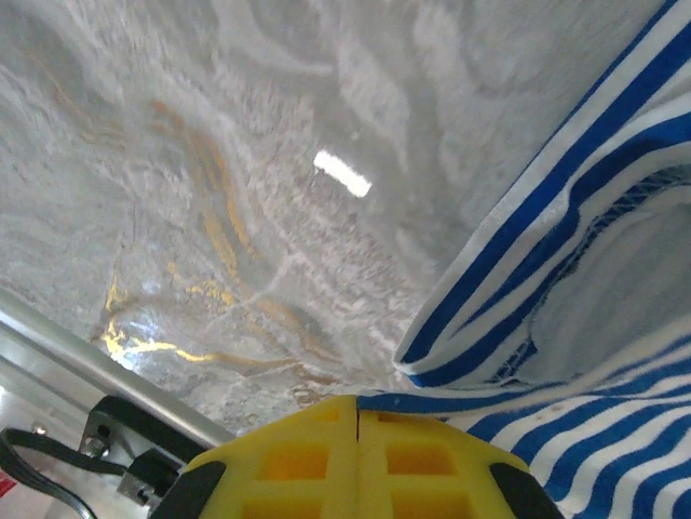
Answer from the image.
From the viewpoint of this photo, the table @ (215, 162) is 12.0 centimetres away.
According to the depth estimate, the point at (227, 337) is 15.8 centimetres from the camera.
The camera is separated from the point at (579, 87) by 8.6 centimetres.
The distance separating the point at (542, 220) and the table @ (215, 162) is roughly 8.8 centimetres.
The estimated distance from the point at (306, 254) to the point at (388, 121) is 4.7 centimetres.
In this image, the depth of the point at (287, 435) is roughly 7.1 centimetres.
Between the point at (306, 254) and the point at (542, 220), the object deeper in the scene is the point at (306, 254).
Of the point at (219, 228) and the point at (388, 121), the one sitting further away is the point at (219, 228).
